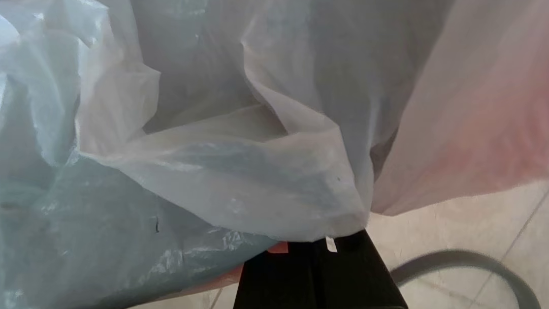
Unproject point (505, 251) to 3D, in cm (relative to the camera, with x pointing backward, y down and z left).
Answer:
(-39.5, 11.8, -28.2)

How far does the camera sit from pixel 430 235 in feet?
1.243

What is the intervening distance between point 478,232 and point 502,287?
0.092m

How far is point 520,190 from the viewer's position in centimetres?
37.6

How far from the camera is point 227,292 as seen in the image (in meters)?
0.380

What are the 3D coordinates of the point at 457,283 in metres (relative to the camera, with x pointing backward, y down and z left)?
(-0.399, 0.160, -0.227)

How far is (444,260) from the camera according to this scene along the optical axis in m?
0.387

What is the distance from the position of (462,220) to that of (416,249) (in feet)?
0.208

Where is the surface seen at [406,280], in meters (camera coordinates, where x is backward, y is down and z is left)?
(-0.385, 0.151, -0.158)

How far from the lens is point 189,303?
37.2 cm

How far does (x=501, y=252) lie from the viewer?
15.52 inches

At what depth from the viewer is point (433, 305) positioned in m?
0.403

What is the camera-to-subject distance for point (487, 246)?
1.280ft

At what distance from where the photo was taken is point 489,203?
376 mm
